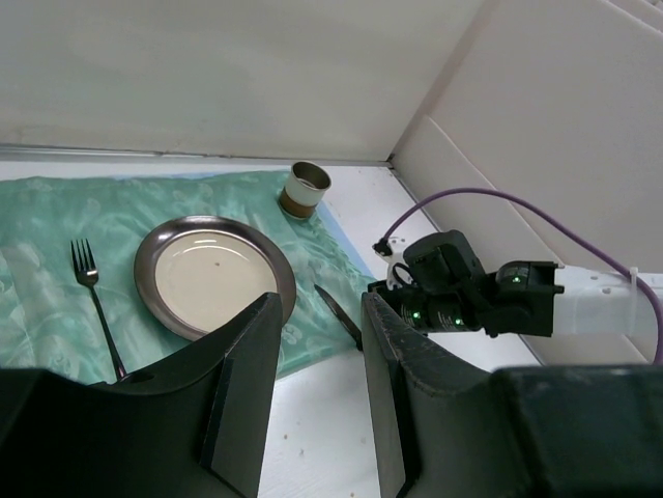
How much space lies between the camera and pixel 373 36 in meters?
0.758

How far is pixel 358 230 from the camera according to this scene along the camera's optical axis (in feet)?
2.677

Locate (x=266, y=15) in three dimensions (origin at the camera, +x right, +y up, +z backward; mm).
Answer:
(-105, 371, -622)

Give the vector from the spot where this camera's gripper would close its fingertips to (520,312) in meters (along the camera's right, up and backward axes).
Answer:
(0.201, -0.044, -0.273)

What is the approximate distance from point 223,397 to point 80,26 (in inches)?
24.24

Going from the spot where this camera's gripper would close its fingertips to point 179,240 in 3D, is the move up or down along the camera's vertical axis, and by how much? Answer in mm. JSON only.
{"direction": "up", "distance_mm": 37}

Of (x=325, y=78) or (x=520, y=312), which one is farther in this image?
(x=325, y=78)

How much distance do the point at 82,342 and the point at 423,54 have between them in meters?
0.817

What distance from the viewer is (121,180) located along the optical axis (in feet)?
1.944

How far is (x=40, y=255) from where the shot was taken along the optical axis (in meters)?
0.476

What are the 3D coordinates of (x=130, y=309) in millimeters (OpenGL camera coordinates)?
(-249, -66, -491)

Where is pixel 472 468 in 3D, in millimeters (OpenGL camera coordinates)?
(15, -23, -43)

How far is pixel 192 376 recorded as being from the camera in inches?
2.89

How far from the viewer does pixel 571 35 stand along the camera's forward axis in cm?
74.4

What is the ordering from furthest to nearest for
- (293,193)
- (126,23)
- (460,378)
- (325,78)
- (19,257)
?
(325,78)
(293,193)
(126,23)
(19,257)
(460,378)

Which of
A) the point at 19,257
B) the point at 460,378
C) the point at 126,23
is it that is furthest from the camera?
the point at 126,23

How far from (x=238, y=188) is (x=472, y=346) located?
513 millimetres

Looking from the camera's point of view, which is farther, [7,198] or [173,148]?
[173,148]

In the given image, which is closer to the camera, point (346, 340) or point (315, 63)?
point (346, 340)

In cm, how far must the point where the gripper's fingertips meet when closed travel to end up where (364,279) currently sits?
56.2

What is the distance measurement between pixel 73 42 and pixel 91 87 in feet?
0.219

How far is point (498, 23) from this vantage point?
841mm

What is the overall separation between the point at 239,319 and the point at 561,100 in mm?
864

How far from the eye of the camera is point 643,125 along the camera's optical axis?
26.80 inches

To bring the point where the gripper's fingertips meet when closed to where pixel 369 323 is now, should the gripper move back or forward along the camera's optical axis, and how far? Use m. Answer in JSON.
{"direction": "back", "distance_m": 0.032}

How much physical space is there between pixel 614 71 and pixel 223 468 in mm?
885

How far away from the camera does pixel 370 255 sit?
30.83 inches
